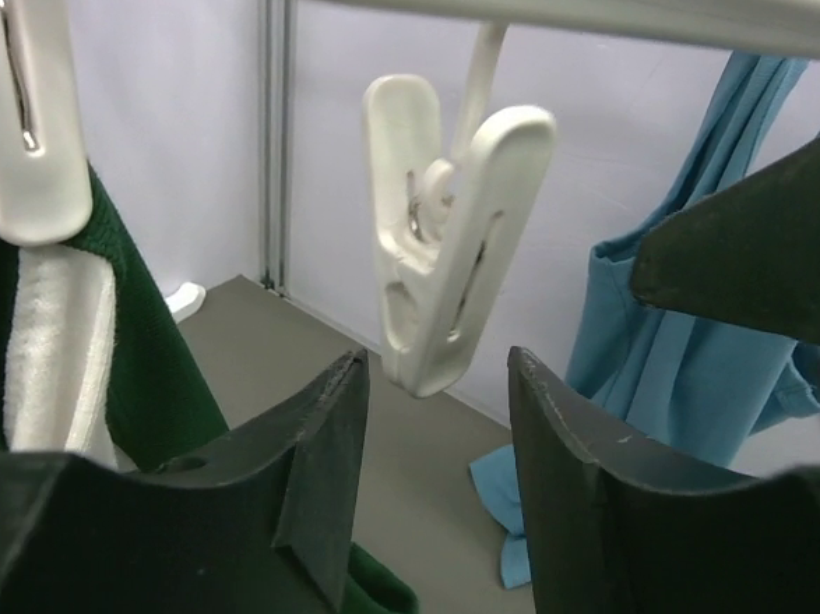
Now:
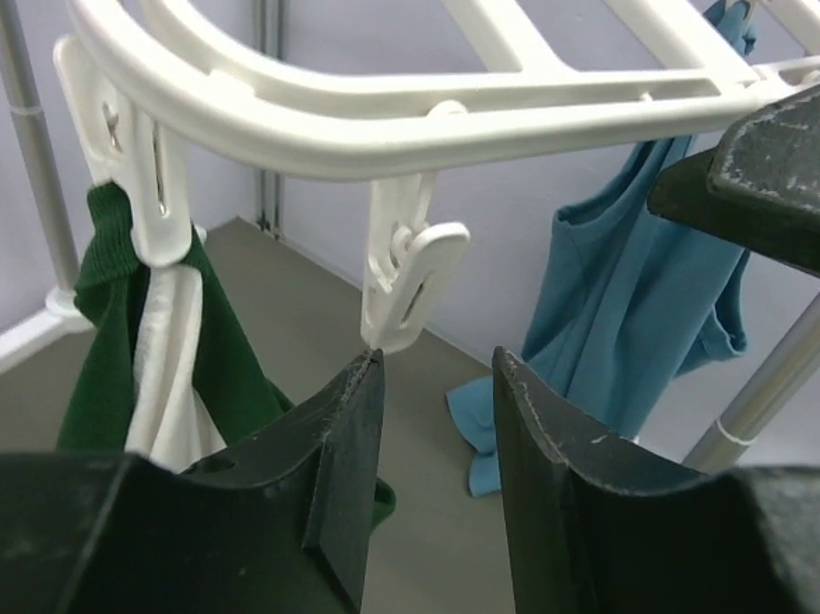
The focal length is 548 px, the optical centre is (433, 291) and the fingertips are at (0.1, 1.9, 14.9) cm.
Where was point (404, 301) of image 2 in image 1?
[454, 290]
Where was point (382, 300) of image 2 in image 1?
[417, 295]
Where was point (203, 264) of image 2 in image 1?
[114, 249]
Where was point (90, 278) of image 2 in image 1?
out of view
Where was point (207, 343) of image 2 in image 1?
[133, 391]
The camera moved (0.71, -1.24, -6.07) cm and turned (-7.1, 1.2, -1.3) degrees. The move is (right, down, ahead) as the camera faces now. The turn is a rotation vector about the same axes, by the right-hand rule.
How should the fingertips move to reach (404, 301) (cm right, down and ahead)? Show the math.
In image 1: (454, 290)
Lens distortion: small
With the camera's turn undone = (454, 290) rotated by (7.1, -1.2, 1.3) degrees = (443, 222)
Shift in y = 222 - 301 = -79 px
Pixels from centre = 222 - 291 = -69 px
Depth = (focal length * move down - pixels from centre * move ahead) / shift = (548 * (-1.24) - (-69) * (-6.07)) / (-79) = (-679.52 - 418.83) / (-79) = -1098.35 / (-79) = 13.9 cm
Right of the camera = (x - centre x) * depth / focal length = (404 - 433) * 13.9 / 548 = -0.7 cm
Down from the camera = (y - centre y) * depth / focal length = (301 - 291) * 13.9 / 548 = 0.3 cm
Offset = (right, down, depth) - fingertips = (-0.7, 0.3, 13.9) - (0.1, 1.9, 14.9) = (-0.8, -1.6, -1.0) cm
Would closing now pinch that exact spot? no
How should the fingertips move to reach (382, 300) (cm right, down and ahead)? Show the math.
In image 1: (417, 295)
Lens distortion: small
With the camera's turn undone = (417, 295) rotated by (7.1, -1.2, 1.3) degrees = (406, 226)
Shift in y = 226 - 300 = -74 px
Pixels from centre = 226 - 291 = -65 px
Depth = (focal length * move down - pixels from centre * move ahead) / shift = (548 * (-1.24) - (-65) * (-6.07)) / (-74) = (-679.52 - 394.55) / (-74) = -1074.07 / (-74) = 14.5 cm
Right of the camera = (x - centre x) * depth / focal length = (382 - 433) * 14.5 / 548 = -1.3 cm
Down from the camera = (y - centre y) * depth / focal length = (300 - 291) * 14.5 / 548 = 0.2 cm
Offset = (right, down, depth) - fingertips = (-1.3, 0.2, 14.5) - (0.1, 1.9, 14.9) = (-1.4, -1.7, -0.4) cm
Would closing now pinch that exact spot? maybe
